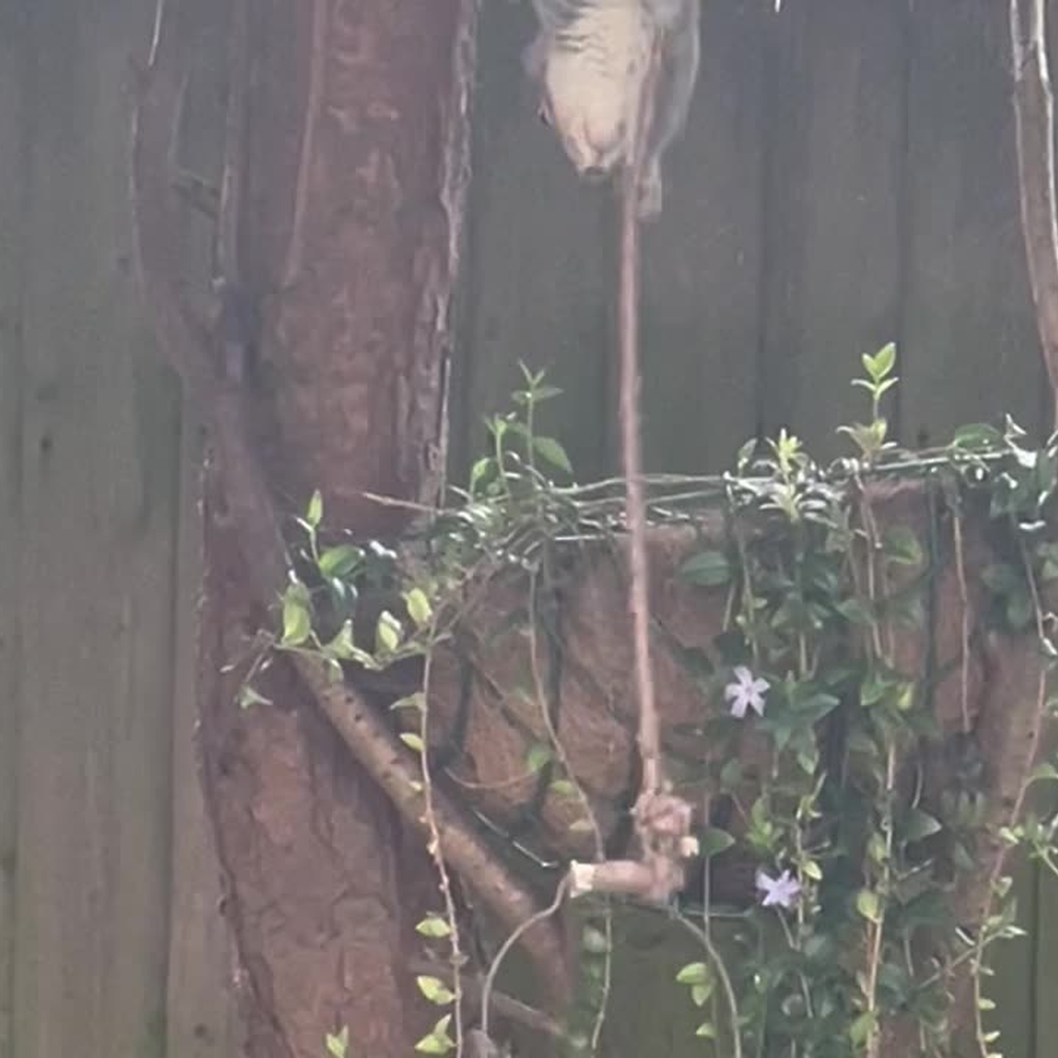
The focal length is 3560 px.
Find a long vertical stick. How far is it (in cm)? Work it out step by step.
Location: (635, 429)
Opposite edges: (641, 797), (651, 46)
Size in pixels = √((651 - 641)² + (797 - 46)²) = 751 px
True size ≈ 47.0 cm
Depth = focal length × true size / size in pixels = 3560 × 47.0 / 751 = 222.8 cm
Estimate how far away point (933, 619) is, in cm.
228.9
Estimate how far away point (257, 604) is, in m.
2.374
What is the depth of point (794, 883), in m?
2.264
